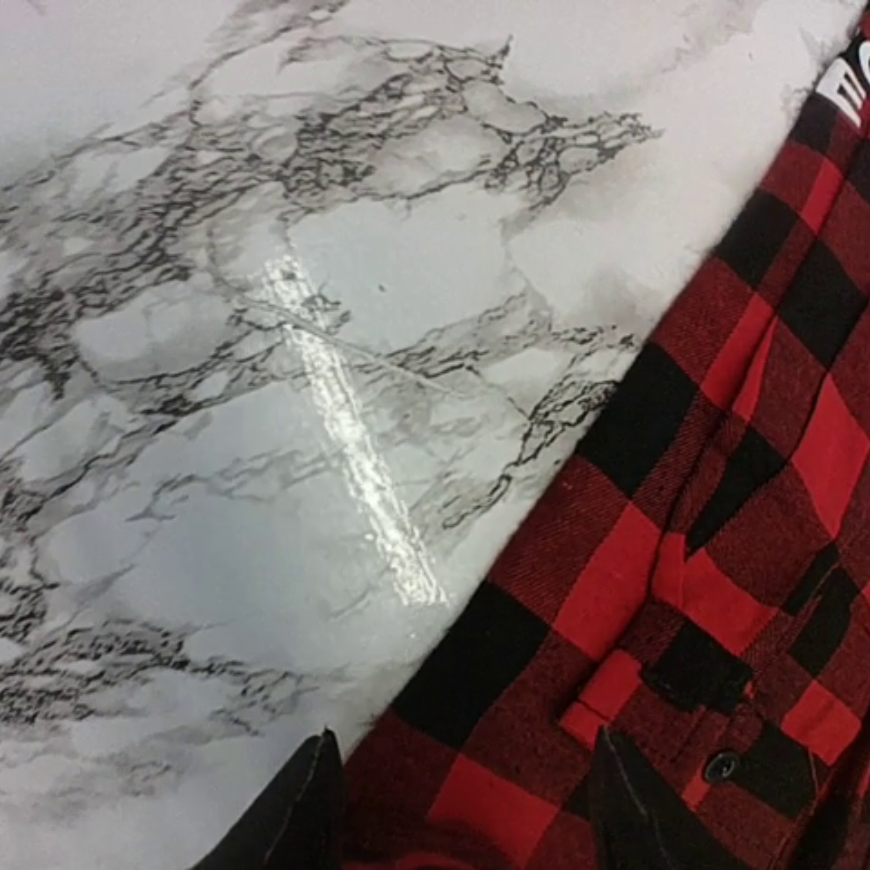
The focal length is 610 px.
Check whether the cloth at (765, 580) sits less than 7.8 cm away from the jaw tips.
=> No.
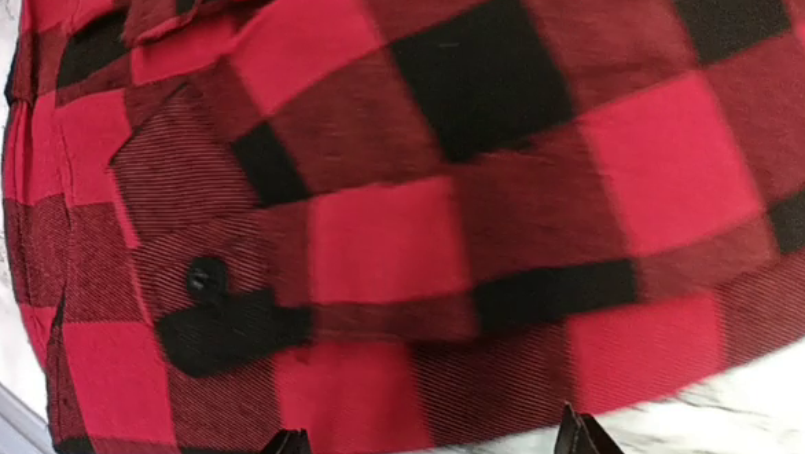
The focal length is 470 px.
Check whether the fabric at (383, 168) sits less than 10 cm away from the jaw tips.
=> Yes.
